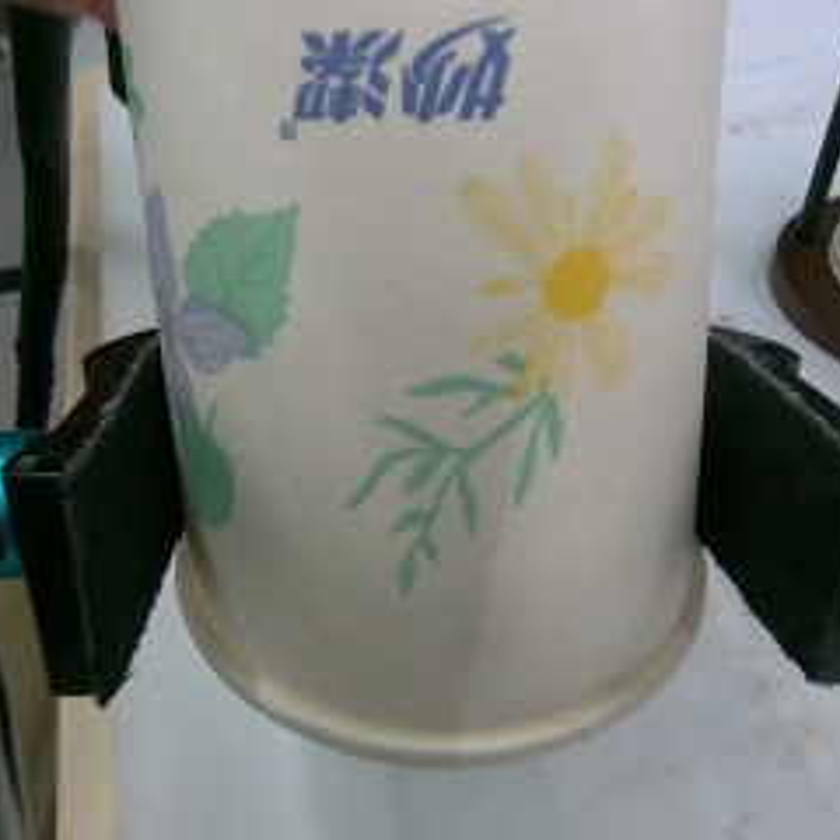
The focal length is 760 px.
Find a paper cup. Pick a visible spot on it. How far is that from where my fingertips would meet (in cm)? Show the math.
Where the fingertips would meet: at (430, 463), depth ≈ 11.2 cm
Paper cup: at (428, 166), depth ≈ 6.7 cm
Forward = object depth - fingertip depth = 6.7 - 11.2 = -4.5 cm
Right of the fingertips ≈ -0.4 cm
Down from the fingertips ≈ -2.9 cm
Total distance = √(forward² + right² + down²) = √((-4.5)² + (-0.4)² + (-2.9)²) = 5.4 cm
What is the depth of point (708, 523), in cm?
9.9
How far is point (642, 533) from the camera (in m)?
0.085
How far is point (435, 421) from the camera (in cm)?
7.5
